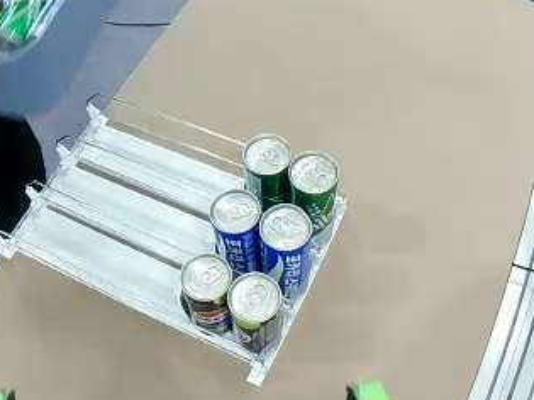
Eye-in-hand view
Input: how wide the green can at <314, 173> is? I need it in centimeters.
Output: 4.6 cm
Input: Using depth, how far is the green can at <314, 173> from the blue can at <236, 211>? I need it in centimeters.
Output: 9.0 cm
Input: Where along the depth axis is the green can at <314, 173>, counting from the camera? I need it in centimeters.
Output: 61.1 cm
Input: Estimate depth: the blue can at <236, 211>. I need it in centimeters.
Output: 60.3 cm
